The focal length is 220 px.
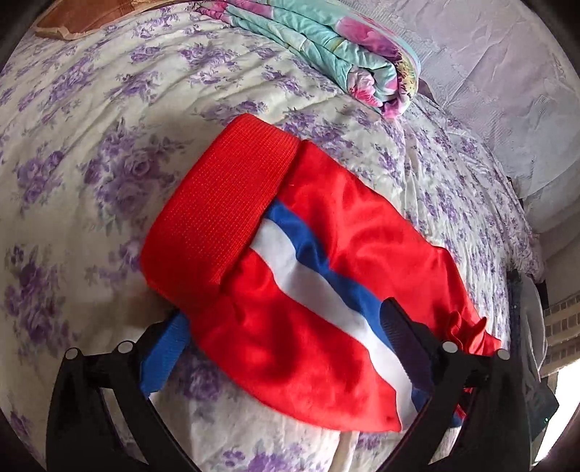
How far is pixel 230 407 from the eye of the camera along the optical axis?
8.0cm

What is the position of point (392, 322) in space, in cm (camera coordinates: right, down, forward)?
(4.8, 3.9, 9.1)

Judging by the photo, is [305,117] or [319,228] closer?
[319,228]

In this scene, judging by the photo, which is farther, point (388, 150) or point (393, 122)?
point (393, 122)

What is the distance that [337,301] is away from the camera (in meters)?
0.105

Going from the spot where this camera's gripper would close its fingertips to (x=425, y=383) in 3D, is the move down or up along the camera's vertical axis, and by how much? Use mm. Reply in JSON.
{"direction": "down", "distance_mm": 17}

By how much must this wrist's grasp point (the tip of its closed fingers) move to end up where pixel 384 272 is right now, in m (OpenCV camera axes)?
(0.068, -0.011, 0.015)

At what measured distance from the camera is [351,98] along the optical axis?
261mm

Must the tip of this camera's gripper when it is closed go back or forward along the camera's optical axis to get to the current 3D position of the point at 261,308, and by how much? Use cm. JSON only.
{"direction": "back", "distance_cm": 4.6}

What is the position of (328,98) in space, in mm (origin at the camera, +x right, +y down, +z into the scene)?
(49, -170, 231)

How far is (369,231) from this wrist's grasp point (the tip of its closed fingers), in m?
0.064

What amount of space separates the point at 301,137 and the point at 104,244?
163mm

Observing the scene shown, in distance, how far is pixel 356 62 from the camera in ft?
0.778

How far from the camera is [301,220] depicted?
0.100 metres

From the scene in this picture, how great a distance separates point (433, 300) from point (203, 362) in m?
0.213

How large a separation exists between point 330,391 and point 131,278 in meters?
0.105

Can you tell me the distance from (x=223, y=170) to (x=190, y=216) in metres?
0.024

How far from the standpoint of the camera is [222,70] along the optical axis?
0.547ft

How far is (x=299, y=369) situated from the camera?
77mm

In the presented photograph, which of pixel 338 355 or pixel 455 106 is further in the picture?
pixel 455 106

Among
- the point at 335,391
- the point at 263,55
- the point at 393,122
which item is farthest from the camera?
the point at 393,122

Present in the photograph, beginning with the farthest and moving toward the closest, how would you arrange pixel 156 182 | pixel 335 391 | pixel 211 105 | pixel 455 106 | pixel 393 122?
pixel 455 106 > pixel 393 122 > pixel 211 105 > pixel 156 182 > pixel 335 391

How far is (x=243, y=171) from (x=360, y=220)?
0.072m

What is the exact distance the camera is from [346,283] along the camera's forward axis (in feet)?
0.377

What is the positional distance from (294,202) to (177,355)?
0.279 feet

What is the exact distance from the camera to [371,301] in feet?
0.396

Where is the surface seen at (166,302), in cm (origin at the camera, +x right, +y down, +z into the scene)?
(-5.8, 3.0, 9.1)
